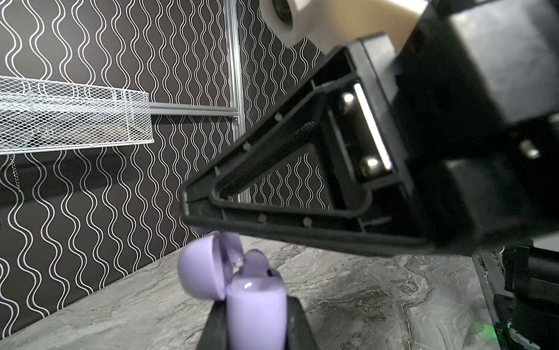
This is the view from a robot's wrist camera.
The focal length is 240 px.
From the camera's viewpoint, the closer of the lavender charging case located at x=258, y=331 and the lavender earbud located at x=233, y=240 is the lavender charging case.
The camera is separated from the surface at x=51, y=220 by 0.473 meters.
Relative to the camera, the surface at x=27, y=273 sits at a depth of 0.442 meters.
